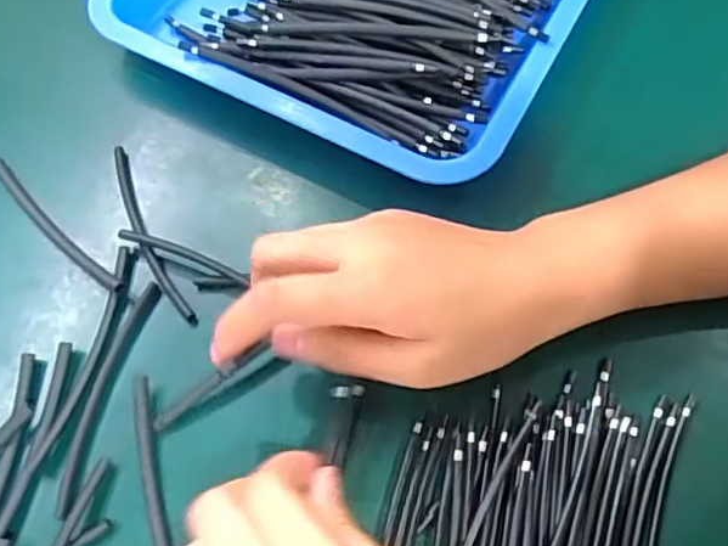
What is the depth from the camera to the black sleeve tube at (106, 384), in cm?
34.2
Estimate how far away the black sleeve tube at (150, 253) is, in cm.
37.7
